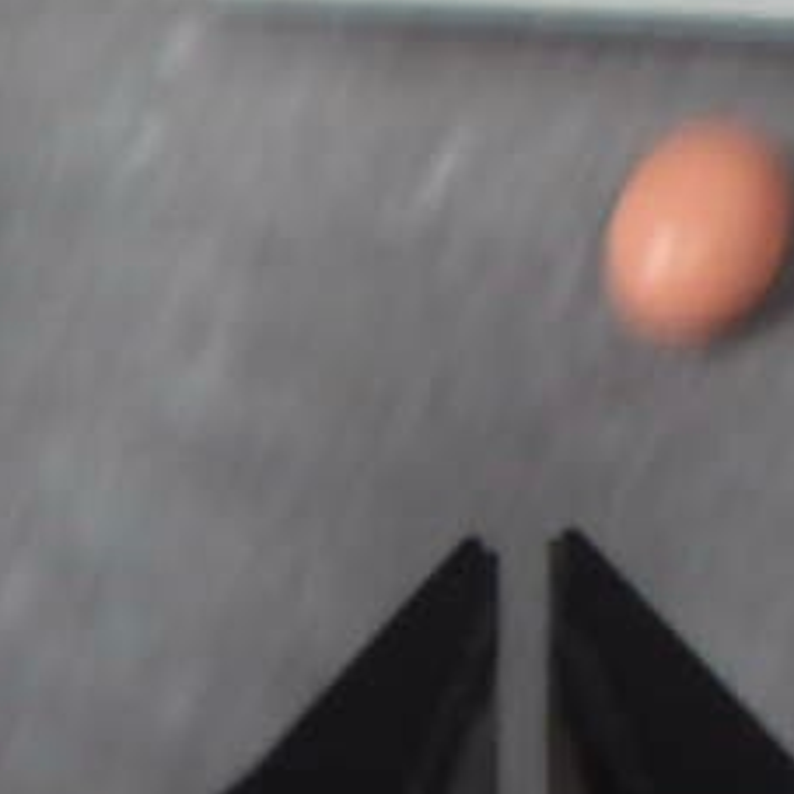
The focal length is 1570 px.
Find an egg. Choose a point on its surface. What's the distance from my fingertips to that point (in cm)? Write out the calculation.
Where the fingertips would meet: pixel (526, 583), depth ≈ 12.3 cm
Egg: pixel (701, 229), depth ≈ 37.6 cm
Forward = object depth - fingertip depth = 37.6 - 12.3 = 25.3 cm
Right of the fingertips ≈ 4.4 cm
Down from the fingertips ≈ -2.4 cm
Straight-line distance = √(forward² + right² + down²) = √(25.3² + 4.4² + (-2.4)²) = 25.8 cm
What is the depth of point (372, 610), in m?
0.39
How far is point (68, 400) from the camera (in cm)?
47.4
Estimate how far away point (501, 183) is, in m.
0.46
